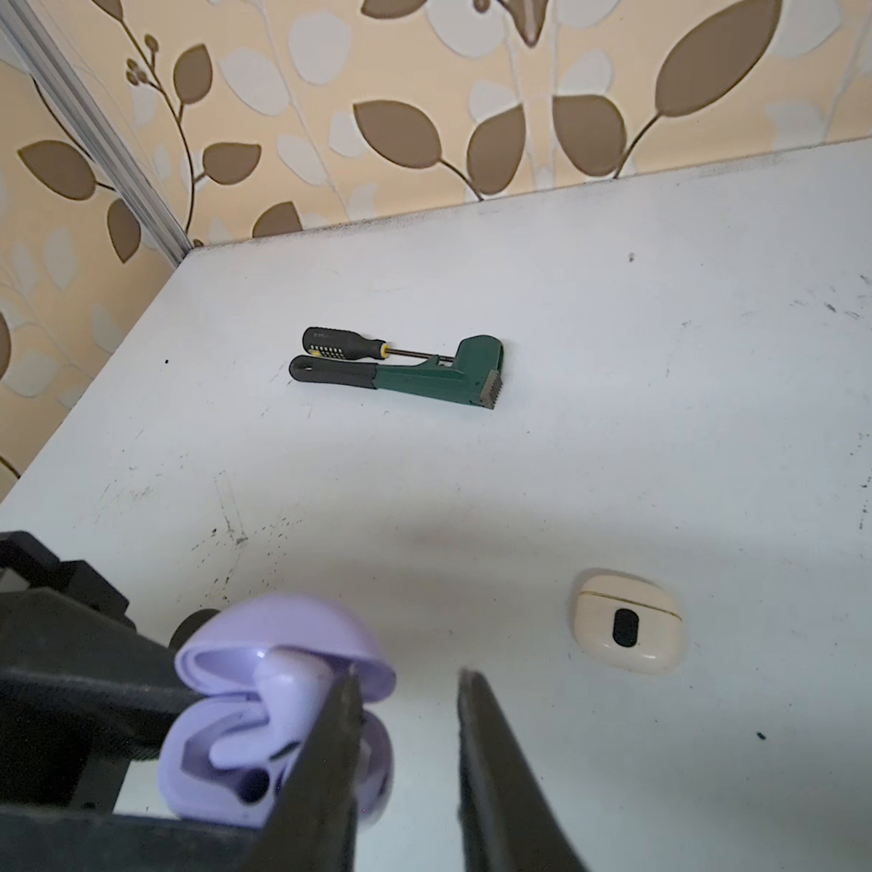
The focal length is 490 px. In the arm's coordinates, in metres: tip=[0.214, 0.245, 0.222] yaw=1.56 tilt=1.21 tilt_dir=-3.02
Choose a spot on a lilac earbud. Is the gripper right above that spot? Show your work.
Lilac earbud: pixel (291, 673)
Spot straight below the gripper: (541, 818)
Gap right in the image ≈ -0.024 m
Gap up in the image ≈ 0.006 m
Image right, in the arm's axes = (cos(yaw), sin(yaw)) = (cos(1.56), sin(1.56)) = (0.011, 1.000)
Image up, in the arm's axes = (-sin(yaw), cos(yaw)) = (-1.000, 0.011)
Move = gap right × image right + gap up × image up = -0.024 × (0.011, 1.000) + 0.006 × (-1.000, 0.011) = (-0.006, -0.024) m
Goal = tip + move = (0.214, 0.245) + (-0.006, -0.024) = (0.208, 0.221) m
Length of the move = √((-0.006)² + (-0.024)²) = 0.025 m
Lined up (within 0.02 m)? 0.025 ≥ 0.02, so no
